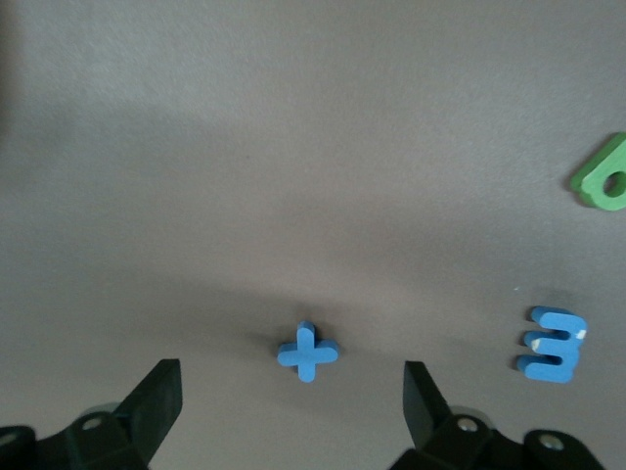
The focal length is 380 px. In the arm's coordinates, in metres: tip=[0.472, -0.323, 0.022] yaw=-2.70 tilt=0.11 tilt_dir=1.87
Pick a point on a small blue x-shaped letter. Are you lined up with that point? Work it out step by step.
Small blue x-shaped letter: at (306, 352)
Spot straight below the gripper: (296, 355)
Offset right in the image ~ 0.006 m
Offset up in the image ~ 0.001 m
Image right, in the arm's axes = (cos(yaw), sin(yaw)) = (cos(-2.70), sin(-2.70)) = (-0.904, -0.427)
Image up, in the arm's axes = (-sin(yaw), cos(yaw)) = (0.427, -0.904)
Move = offset right * image right + offset up * image up = 0.006 * (-0.904, -0.427) + 0.001 * (0.427, -0.904) = (-0.005, -0.003) m
Goal = tip + move = (0.472, -0.323) + (-0.005, -0.003) = (0.467, -0.326) m
Length of the move = sqrt((-0.005)**2 + (-0.003)**2) = 0.006 m
Lined up (within 0.02 m)? 0.006 < 0.02, so yes
